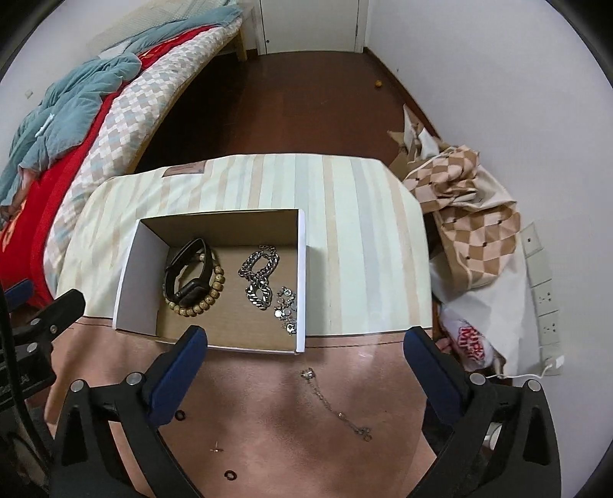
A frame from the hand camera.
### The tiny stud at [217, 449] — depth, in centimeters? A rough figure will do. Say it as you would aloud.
Eighteen centimetres.

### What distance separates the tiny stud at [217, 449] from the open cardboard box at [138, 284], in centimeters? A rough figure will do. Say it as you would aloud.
Twenty centimetres.

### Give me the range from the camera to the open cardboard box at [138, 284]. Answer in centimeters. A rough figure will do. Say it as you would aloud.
Twenty centimetres.

